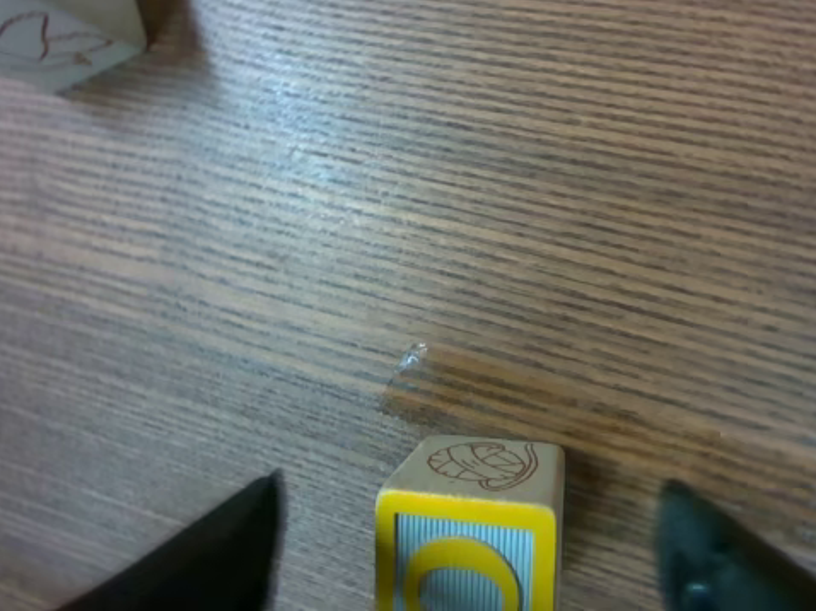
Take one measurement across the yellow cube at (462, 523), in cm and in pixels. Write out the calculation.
True size ≈ 3.0 cm
Opposite edges: (376, 523), (560, 523)
Size in the image = 560 - 376 = 184 px
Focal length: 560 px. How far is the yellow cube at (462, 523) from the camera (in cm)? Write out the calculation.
Distance from the camera = focal length * true size / size in the image = 560 * 3.0 / 184 = 9.1 cm
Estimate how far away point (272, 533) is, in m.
0.093
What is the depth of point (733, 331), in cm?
10.5
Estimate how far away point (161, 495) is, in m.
0.134
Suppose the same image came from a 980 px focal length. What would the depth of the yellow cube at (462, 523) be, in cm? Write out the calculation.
Distance from the camera = focal length * true size / size in the image = 980 * 3.0 / 184 = 16.0 cm
